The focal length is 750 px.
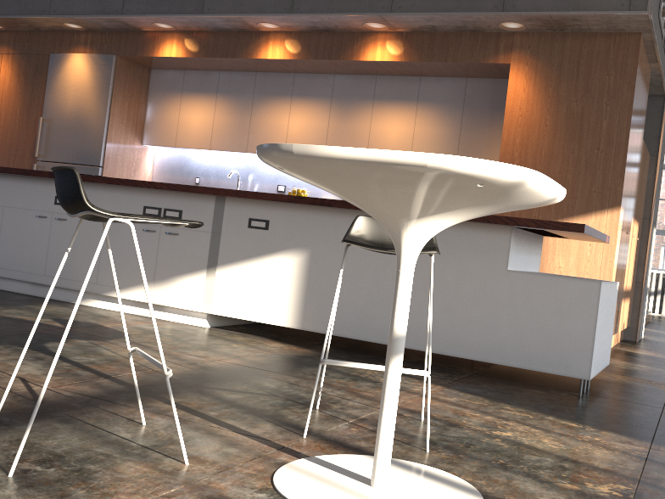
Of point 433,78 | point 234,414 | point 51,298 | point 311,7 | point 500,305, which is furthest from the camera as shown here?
point 433,78

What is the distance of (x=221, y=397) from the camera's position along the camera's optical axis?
321 cm

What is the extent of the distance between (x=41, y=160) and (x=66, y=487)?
7.59 meters

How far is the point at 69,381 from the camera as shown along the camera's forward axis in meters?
3.22

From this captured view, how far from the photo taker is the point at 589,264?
608cm

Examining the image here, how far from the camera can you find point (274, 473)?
2.28 metres

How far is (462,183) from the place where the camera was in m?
1.83

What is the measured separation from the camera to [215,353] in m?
4.29

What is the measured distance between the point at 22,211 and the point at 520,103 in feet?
13.6

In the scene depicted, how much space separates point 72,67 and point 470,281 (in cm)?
613

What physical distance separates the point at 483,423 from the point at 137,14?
6126 millimetres

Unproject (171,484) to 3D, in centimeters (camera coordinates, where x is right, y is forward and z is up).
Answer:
(-43, 209, -64)

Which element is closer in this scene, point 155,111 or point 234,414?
point 234,414

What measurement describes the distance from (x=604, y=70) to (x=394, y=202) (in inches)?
188

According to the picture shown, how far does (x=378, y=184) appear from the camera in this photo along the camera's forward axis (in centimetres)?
194

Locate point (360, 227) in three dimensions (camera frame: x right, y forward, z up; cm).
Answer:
(11, 308, 9)

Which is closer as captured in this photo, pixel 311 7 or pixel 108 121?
pixel 311 7

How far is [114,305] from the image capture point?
5693 millimetres

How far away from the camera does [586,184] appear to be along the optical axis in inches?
241

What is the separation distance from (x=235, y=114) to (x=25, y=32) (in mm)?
2845

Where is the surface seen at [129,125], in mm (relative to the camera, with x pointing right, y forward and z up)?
(-2309, 8811, 1422)

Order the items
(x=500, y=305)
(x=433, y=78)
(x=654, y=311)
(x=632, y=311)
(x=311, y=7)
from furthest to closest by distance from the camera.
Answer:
(x=654, y=311) > (x=632, y=311) > (x=433, y=78) > (x=311, y=7) > (x=500, y=305)
